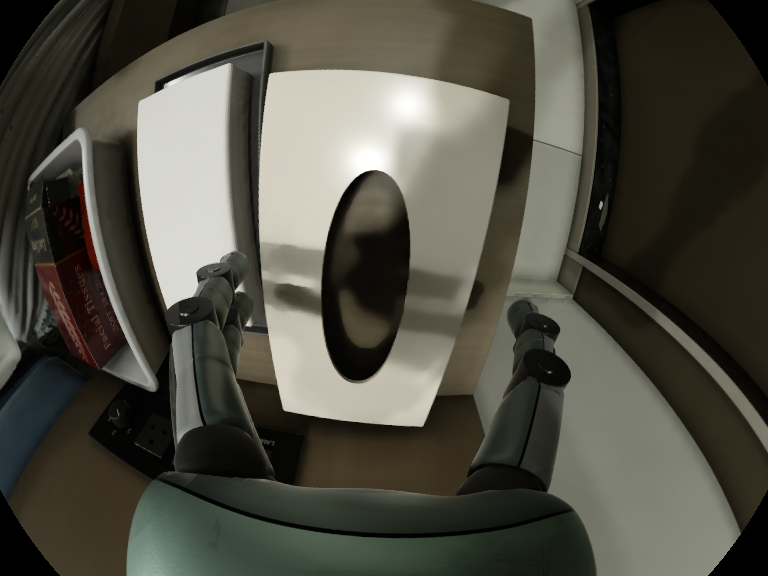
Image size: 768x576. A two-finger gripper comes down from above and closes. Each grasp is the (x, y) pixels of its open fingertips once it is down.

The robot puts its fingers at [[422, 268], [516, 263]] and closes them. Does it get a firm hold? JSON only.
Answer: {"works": false, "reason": "finger_hits_object"}

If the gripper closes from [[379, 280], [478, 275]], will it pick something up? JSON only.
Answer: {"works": true}

